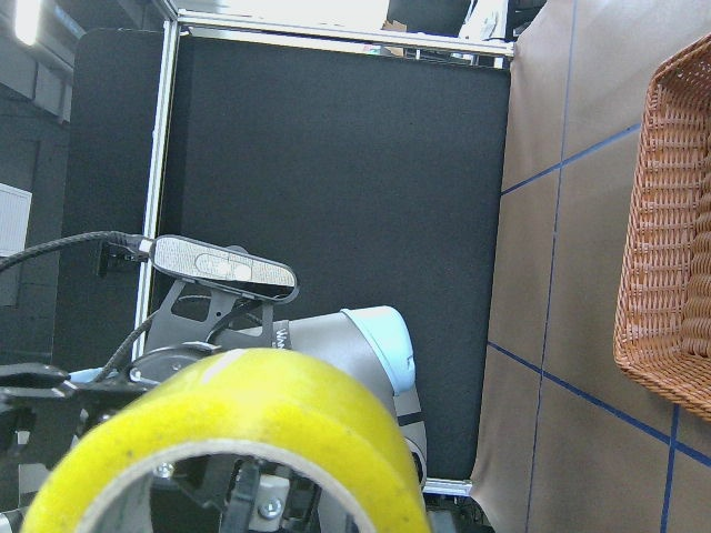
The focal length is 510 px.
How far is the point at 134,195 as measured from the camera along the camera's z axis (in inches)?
54.70

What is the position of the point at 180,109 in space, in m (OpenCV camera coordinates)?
(-0.488, -0.431, 1.422)

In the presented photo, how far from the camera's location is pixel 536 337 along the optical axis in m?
1.020

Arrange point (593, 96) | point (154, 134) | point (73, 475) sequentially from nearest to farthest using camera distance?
1. point (73, 475)
2. point (593, 96)
3. point (154, 134)

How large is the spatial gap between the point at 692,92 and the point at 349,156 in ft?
3.138

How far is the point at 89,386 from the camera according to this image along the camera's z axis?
9.22 inches

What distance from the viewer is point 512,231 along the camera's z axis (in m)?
1.245

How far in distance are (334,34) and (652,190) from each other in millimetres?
1055

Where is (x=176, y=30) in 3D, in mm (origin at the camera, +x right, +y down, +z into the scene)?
(-489, -634, 1387)

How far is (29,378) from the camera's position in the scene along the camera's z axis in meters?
0.228

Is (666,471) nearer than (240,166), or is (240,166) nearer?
(666,471)

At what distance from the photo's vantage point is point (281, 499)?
20.6 cm

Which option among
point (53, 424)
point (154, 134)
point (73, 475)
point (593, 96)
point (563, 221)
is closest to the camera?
point (73, 475)

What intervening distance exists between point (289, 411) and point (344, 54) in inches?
57.26

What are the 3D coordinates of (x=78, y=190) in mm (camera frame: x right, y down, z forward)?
(-755, -202, 1391)

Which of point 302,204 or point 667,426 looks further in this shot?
point 302,204

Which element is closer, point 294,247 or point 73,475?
point 73,475

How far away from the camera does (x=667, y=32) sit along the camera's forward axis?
0.665 m

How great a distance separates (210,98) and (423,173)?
0.626 m

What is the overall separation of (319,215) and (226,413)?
52.15 inches

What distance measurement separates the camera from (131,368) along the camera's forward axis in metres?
0.296

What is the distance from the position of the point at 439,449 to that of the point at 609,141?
91.5 cm

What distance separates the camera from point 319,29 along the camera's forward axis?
4.562 ft
